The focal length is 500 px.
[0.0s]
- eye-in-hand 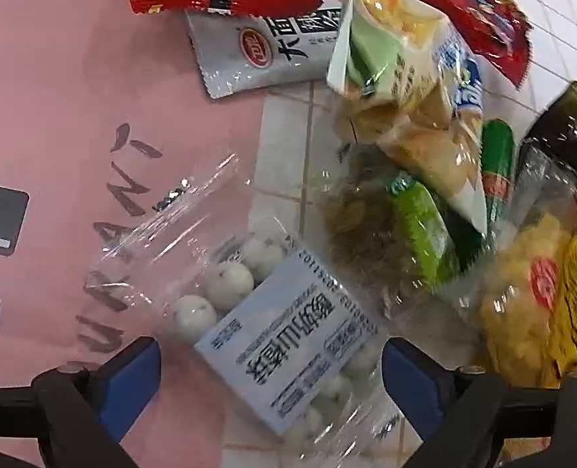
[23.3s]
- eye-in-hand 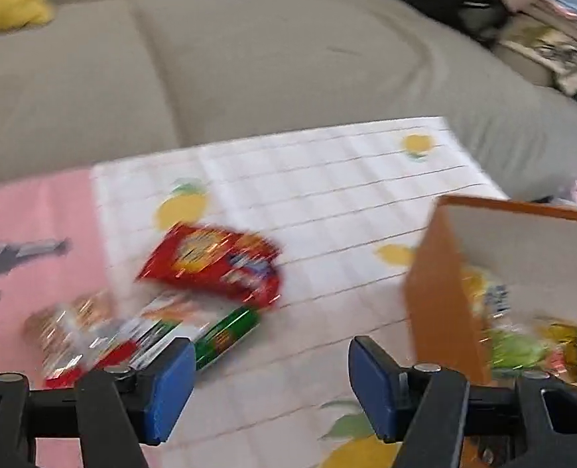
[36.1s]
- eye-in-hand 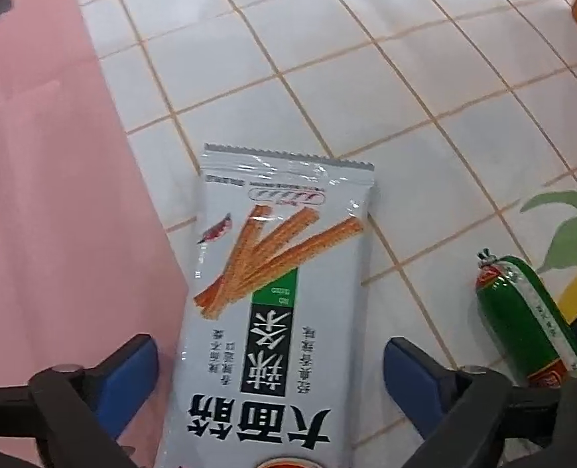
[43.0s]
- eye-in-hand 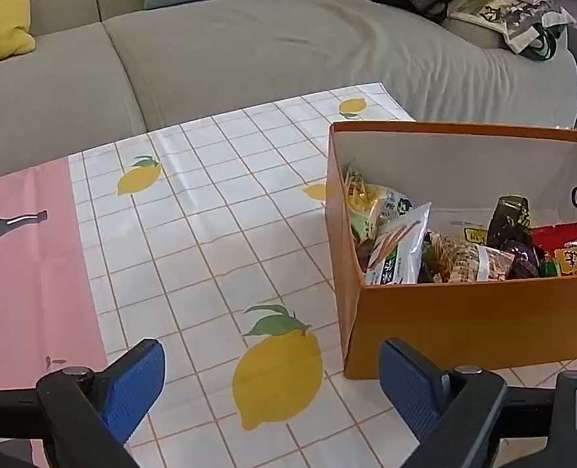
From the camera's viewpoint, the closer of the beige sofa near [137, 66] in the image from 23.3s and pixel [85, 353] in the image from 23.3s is pixel [85, 353] in the image from 23.3s.
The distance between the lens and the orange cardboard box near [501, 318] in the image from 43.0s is 14.0 inches.
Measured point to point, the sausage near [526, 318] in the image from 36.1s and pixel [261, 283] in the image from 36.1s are 3.6 inches apart.
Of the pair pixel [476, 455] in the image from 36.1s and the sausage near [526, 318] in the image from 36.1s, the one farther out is the sausage near [526, 318] in the image from 36.1s.
